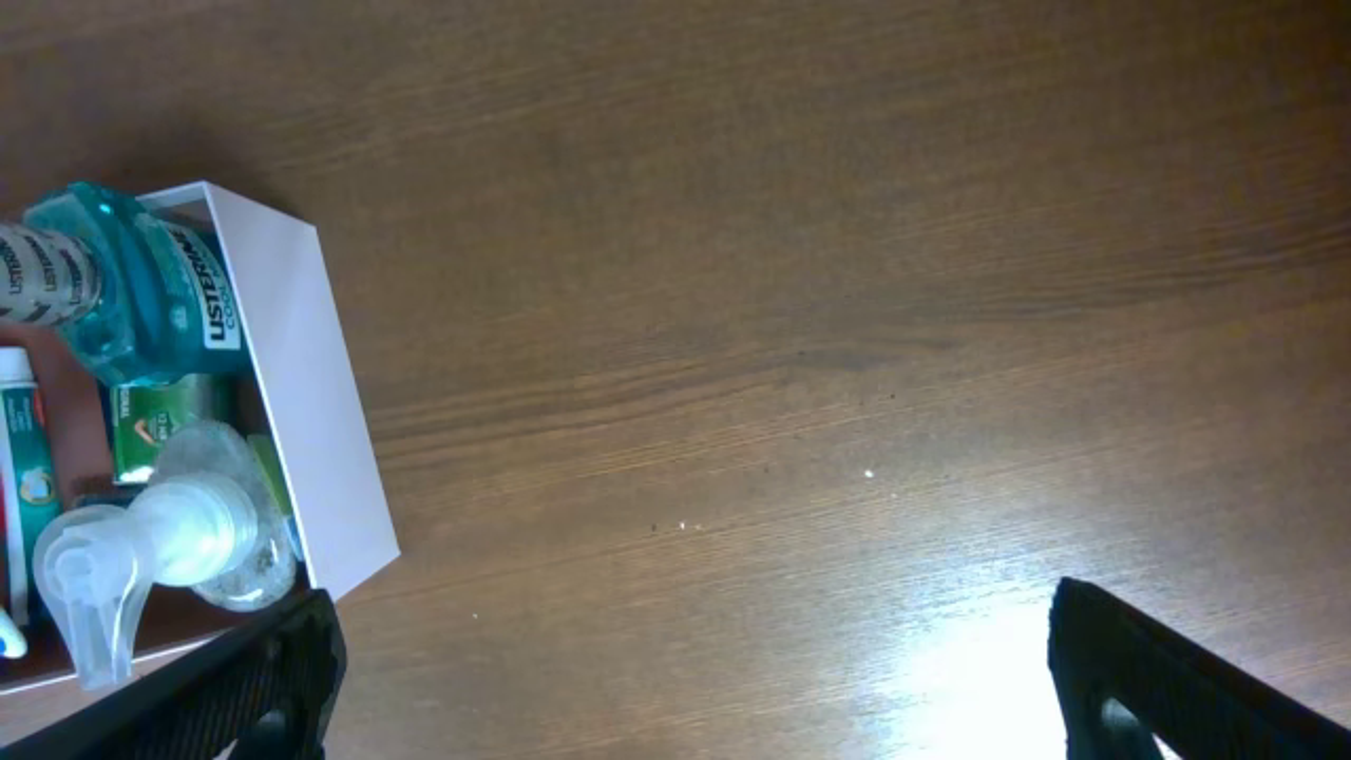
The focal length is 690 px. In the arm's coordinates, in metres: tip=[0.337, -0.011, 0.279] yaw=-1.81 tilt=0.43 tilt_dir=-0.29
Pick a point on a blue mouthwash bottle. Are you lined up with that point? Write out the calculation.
Blue mouthwash bottle: pixel (115, 275)
Spot straight below the gripper: (660, 443)
Error right in the picture ≈ -0.198 m
Error up in the picture ≈ 0.072 m
Picture right, in the arm's axes = (cos(yaw), sin(yaw)) = (cos(-1.81), sin(-1.81)) = (-0.237, -0.972)
Picture up, in the arm's axes = (-sin(yaw), cos(yaw)) = (0.972, -0.237)
Move = error right * picture right + error up * picture up = -0.198 * (-0.237, -0.972) + 0.072 * (0.972, -0.237) = (0.117, 0.175) m
Target = tip + move = (0.337, -0.011) + (0.117, 0.175) = (0.454, 0.164) m
Length of the move = sqrt(0.117^2 + 0.175^2) = 0.211 m
Lined up (within 0.02 m)? 0.211 >= 0.02, so no
